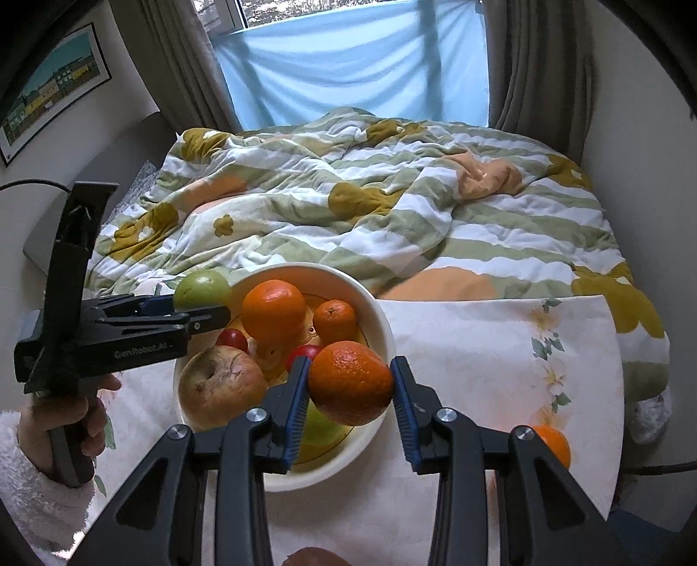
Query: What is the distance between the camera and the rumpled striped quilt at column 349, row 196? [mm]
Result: 584
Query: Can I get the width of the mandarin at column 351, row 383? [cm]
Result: 3.5
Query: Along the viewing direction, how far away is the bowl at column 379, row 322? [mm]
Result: 202
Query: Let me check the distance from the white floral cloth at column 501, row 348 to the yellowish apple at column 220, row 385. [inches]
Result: 8.8
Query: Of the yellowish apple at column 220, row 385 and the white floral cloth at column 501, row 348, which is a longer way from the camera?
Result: white floral cloth
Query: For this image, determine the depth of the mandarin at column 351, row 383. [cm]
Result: 9.5
